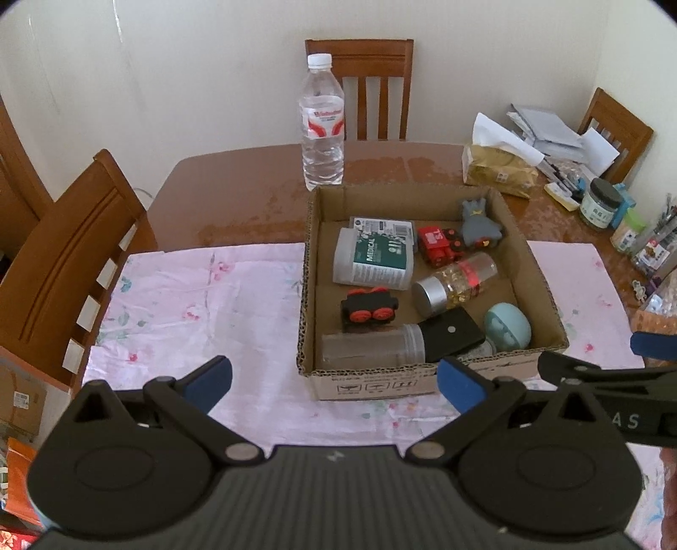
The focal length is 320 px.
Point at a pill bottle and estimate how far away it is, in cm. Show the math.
Pixel: (457, 281)
Edge pixels: (446, 266), (463, 303)
Apparent span = sqrt((463 - 446)^2 + (303 - 266)^2) = 41 px
Actual span: about 4.2 cm
Distance from the camera = focal length * actual span / apparent span = 320 * 4.2 / 41 = 32.8 cm
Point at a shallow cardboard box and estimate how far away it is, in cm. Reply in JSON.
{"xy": [372, 385], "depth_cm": 25.7}
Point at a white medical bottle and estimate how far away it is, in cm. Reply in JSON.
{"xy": [372, 262], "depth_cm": 32.0}
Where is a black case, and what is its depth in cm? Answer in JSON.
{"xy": [452, 338], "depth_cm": 29.4}
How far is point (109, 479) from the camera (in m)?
0.041
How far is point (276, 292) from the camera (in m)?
0.374
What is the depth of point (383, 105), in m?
1.054
